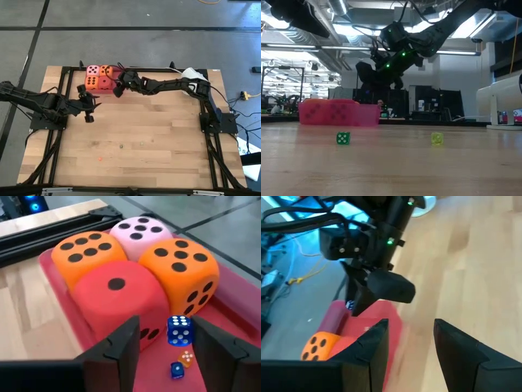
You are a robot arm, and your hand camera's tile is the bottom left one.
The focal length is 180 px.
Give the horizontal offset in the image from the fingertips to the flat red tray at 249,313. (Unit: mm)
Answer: right 113
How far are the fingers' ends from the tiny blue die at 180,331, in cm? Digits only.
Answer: 0.9
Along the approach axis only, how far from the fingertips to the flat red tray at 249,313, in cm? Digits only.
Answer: 10.2
